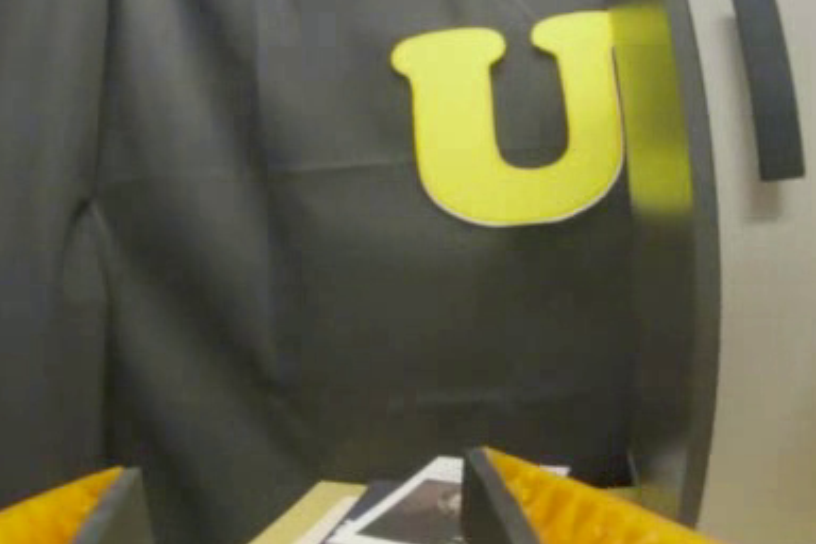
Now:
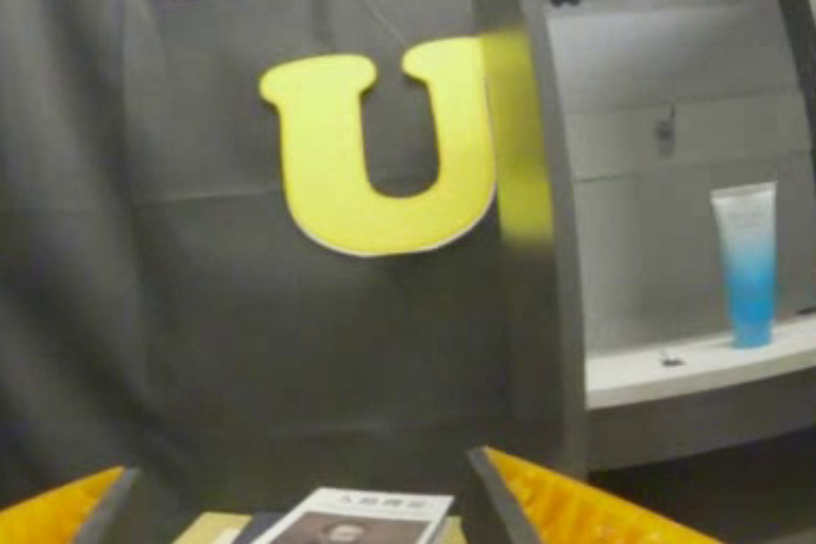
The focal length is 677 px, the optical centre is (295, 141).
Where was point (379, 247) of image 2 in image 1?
[509, 217]
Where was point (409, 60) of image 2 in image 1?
[537, 33]
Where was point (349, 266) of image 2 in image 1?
[479, 236]
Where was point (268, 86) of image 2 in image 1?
[399, 58]
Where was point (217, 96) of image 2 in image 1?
[350, 68]
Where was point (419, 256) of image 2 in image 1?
[549, 226]
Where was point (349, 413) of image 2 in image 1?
[472, 384]
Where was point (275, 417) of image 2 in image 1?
[399, 387]
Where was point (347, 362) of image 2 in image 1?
[473, 333]
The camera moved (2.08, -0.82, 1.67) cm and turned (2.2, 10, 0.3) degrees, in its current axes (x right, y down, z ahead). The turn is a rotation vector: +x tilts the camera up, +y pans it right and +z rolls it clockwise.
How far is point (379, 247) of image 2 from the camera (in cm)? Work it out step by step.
Same point in image 1: (509, 217)
Lens distortion: too large to triangulate
Depth by eye ≈ 88.7 cm
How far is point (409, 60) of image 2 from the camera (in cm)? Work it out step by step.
Same point in image 1: (537, 33)
Lens distortion: too large to triangulate
Depth by eye ≈ 95.4 cm
